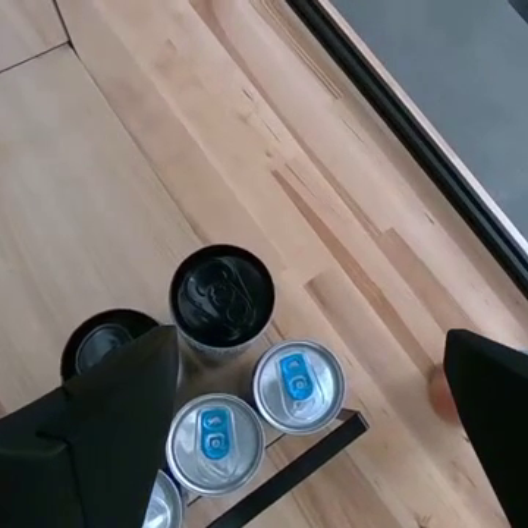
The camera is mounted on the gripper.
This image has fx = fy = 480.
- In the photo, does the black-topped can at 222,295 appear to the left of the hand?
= yep
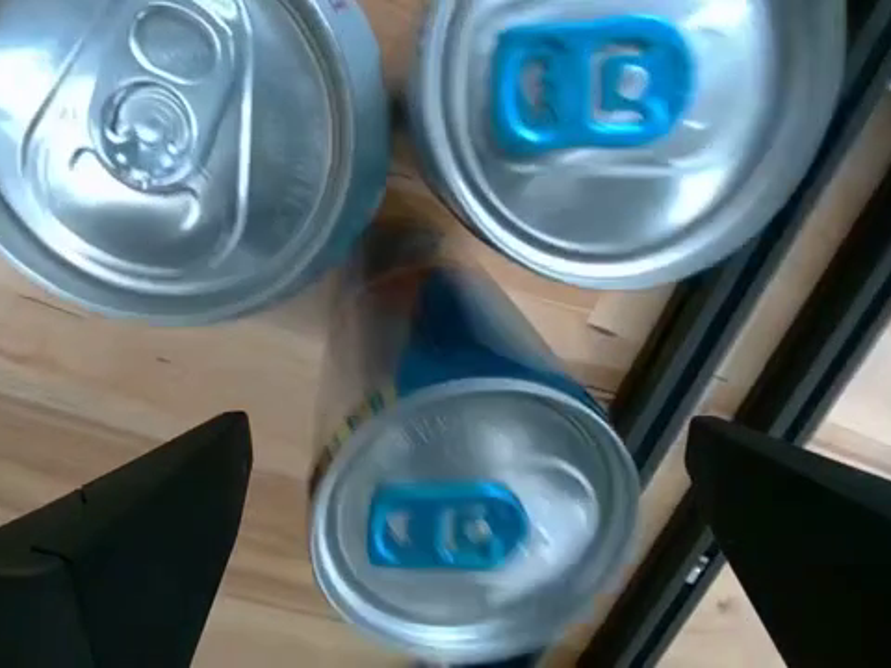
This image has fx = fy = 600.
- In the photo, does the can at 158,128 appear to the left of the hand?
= yep
